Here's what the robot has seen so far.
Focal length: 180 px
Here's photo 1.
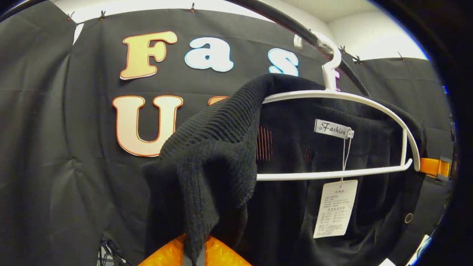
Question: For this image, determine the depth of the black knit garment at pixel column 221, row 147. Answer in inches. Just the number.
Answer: 3.7

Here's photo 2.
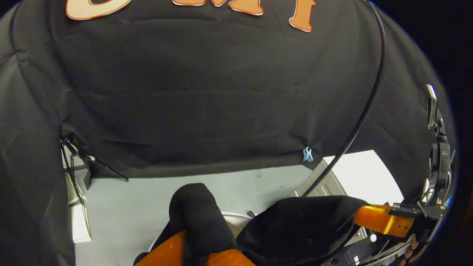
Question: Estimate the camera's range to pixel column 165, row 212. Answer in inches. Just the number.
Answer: 25.6

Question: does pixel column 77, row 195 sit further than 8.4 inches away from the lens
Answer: yes

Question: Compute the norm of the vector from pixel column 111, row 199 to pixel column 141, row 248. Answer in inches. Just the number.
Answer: 12.3

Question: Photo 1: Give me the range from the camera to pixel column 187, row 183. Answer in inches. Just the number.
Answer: 3.4

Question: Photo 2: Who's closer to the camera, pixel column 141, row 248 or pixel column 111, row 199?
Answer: pixel column 141, row 248

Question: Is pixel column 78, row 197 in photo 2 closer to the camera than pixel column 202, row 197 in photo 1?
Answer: no

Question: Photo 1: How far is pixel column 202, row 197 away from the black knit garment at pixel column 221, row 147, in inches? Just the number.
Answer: 1.3

